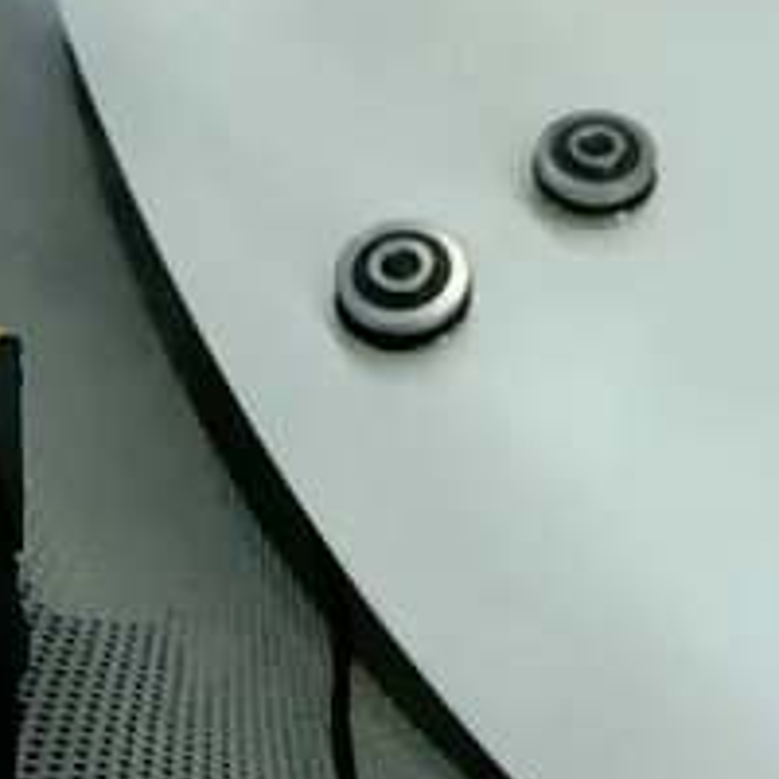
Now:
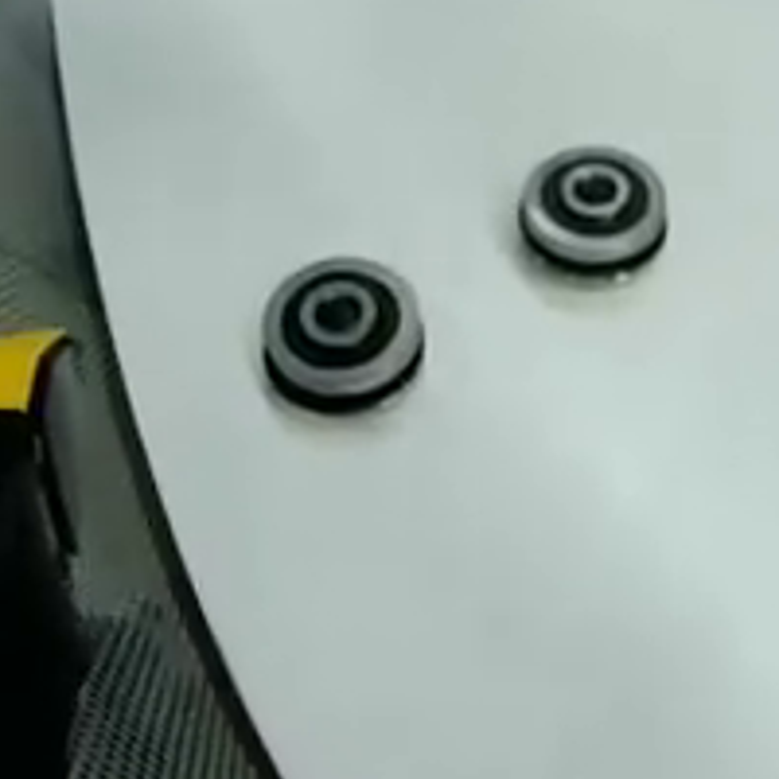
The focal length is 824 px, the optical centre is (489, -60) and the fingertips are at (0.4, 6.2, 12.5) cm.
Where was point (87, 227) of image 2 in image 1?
[135, 206]
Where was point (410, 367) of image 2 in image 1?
[461, 307]
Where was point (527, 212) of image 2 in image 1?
[541, 166]
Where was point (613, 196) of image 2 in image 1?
[611, 150]
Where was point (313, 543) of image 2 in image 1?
[404, 464]
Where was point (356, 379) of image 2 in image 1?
[418, 320]
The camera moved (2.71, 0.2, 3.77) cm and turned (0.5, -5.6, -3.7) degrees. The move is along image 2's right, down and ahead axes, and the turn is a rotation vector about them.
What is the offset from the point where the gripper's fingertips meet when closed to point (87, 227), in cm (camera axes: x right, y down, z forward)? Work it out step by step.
Match in image 1: (135, 206)
Lens distortion: too large to triangulate
Depth by eye ≈ 23.5 cm
Right of the camera ≈ -13.1 cm
Down from the camera ≈ 9.4 cm
Offset = (right, down, depth) − fingertips = (-13.1, 9.4, 23.5) − (0.4, 6.2, 12.5) = (-13.5, 3.2, 11.0) cm
Between the fingers? no
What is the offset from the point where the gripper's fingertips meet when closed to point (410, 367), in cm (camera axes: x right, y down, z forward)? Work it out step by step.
Match in image 1: (461, 307)
Lens distortion: large, but it has little effect on this depth
Corrected for the turn = (461, 307) rotated by (-0.5, 5.6, 3.7) degrees = (518, 316)
Shift in x = 518 − 410 = 108 px
Pixels from centre = 518 − 489 = 29 px
Depth = (focal length × move right − pixels from centre × move ahead) ÷ shift = (824 × 2.71 − 29 × 3.77) ÷ 108 = (2233.04 − 109.33) ÷ 108 = 2123.71 ÷ 108 = 19.7 cm
Right of the camera ≈ -2.1 cm
Down from the camera ≈ 11.4 cm
Offset = (right, down, depth) − fingertips = (-2.1, 11.4, 19.7) − (0.4, 6.2, 12.5) = (-2.5, 5.2, 7.2) cm
Between the fingers? no
